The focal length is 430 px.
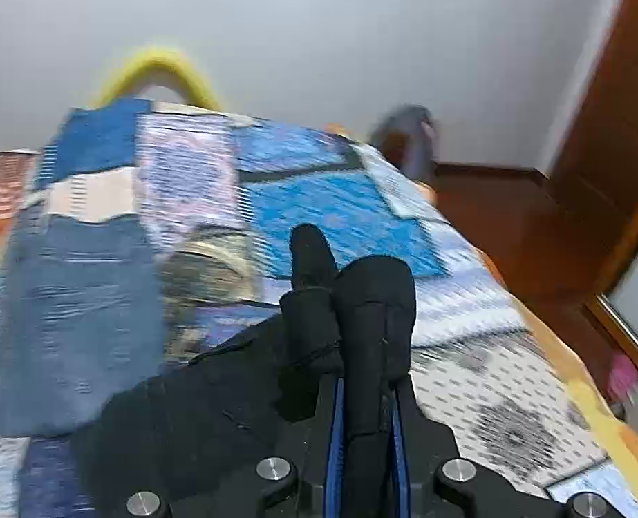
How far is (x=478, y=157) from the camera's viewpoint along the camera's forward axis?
2111 mm

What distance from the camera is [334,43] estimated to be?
1473 mm

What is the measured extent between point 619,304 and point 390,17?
55.28 inches

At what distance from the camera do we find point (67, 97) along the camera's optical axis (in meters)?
1.237

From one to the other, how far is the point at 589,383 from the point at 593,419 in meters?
0.076

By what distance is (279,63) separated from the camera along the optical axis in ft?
4.809

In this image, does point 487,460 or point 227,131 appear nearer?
point 487,460

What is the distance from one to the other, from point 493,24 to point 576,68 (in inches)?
27.92

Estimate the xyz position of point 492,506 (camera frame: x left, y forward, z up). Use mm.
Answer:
(-31, 64, -46)

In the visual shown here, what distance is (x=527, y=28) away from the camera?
5.362 ft

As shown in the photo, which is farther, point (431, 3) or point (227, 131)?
point (431, 3)

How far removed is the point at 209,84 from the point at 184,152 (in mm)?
892

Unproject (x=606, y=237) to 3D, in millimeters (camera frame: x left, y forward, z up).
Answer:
(-1439, 1788, 129)

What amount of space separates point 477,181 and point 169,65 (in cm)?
162.1

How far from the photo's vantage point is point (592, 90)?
5.982ft

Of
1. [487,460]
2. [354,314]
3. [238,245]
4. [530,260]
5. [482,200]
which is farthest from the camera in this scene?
[482,200]

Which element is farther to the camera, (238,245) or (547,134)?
(547,134)

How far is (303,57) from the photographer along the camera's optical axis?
148.0cm

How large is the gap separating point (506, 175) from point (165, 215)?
7.072 feet

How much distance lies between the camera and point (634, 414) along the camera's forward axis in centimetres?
91.8

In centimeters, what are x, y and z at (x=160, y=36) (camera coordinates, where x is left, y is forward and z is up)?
(55.9, 124.3, 75.8)

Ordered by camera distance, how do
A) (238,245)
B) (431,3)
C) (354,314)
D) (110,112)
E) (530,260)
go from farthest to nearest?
(530,260) → (431,3) → (110,112) → (238,245) → (354,314)

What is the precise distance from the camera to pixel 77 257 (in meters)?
0.497
